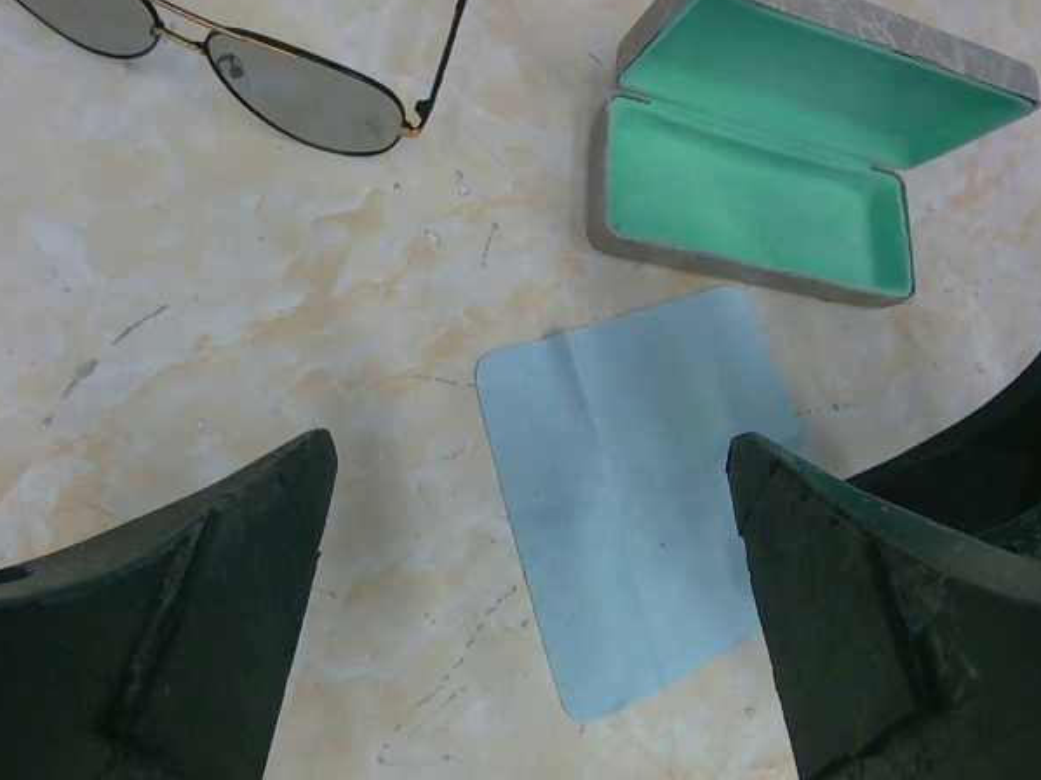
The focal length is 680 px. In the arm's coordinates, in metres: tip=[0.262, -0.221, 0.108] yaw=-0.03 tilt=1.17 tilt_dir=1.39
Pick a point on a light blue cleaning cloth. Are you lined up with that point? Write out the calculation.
Light blue cleaning cloth: at (613, 418)
Going straight down, the gripper lands at: (442, 488)
Gap right in the image ≈ 0.065 m
Gap up in the image ≈ 0.029 m
Image right, in the arm's axes = (cos(yaw), sin(yaw)) = (cos(-0.03), sin(-0.03)) = (1.000, -0.030)
Image up, in the arm's axes = (-sin(yaw), cos(yaw)) = (0.030, 1.000)
Move = gap right · image right + gap up · image up = 0.065 · (1.000, -0.030) + 0.029 · (0.030, 1.000) = (0.066, 0.027) m
New position = tip + move = (0.262, -0.221) + (0.066, 0.027) = (0.328, -0.194) m
Length of the move = √(0.066² + 0.027²) = 0.071 m
Lined up (within 0.02 m)? 0.071 ≥ 0.02, so no
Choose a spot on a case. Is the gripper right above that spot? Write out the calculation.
Case: at (768, 108)
Going straight down, the gripper lands at: (442, 488)
Gap right in the image ≈ 0.126 m
Gap up in the image ≈ 0.161 m
Image right, in the arm's axes = (cos(yaw), sin(yaw)) = (cos(-0.03), sin(-0.03)) = (1.000, -0.030)
Image up, in the arm's axes = (-sin(yaw), cos(yaw)) = (0.030, 1.000)
Move = gap right · image right + gap up · image up = 0.126 · (1.000, -0.030) + 0.161 · (0.030, 1.000) = (0.131, 0.157) m
New position = tip + move = (0.262, -0.221) + (0.131, 0.157) = (0.393, -0.064) m
Length of the move = √(0.131² + 0.157²) = 0.204 m
Lined up (within 0.02 m)? 0.204 ≥ 0.02, so no
